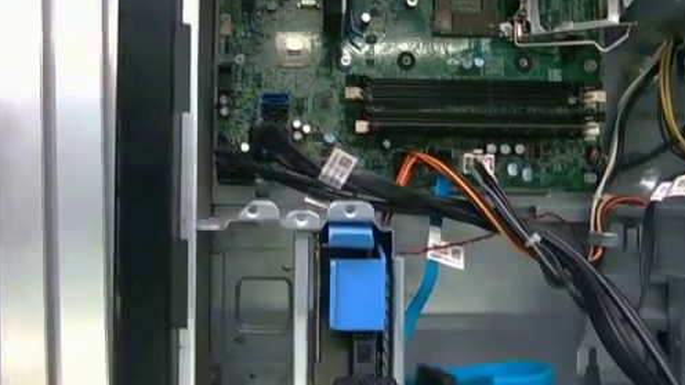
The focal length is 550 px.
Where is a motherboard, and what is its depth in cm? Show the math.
Pixel: (439, 7)
Edge pixels: (218, 15), (602, 24)
Apparent size = √((602 - 218)² + (24 - 15)²) = 384 px
Actual size ≈ 23.8 cm
Depth = focal length × actual size / apparent size = 550 × 23.8 / 384 = 34.1 cm
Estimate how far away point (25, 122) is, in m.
0.367
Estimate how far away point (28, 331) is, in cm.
36.5
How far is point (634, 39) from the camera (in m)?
0.340
